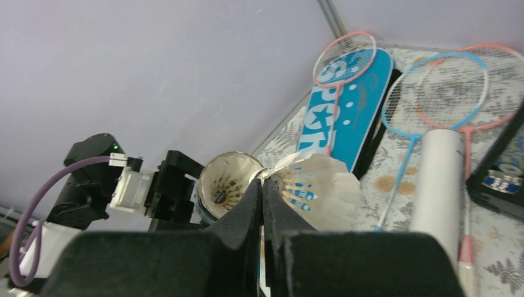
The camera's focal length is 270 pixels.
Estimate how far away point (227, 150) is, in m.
0.902
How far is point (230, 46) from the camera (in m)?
0.766
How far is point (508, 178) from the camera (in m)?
0.377
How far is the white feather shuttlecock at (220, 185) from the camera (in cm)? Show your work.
Actual span ≈ 6.2 cm
Opposite edges: (205, 208), (243, 153)
Span in pixels = √((243 − 205)² + (208 − 153)²) = 67 px
Depth = focal length × actual span / span in pixels = 270 × 6.2 / 67 = 25.0 cm
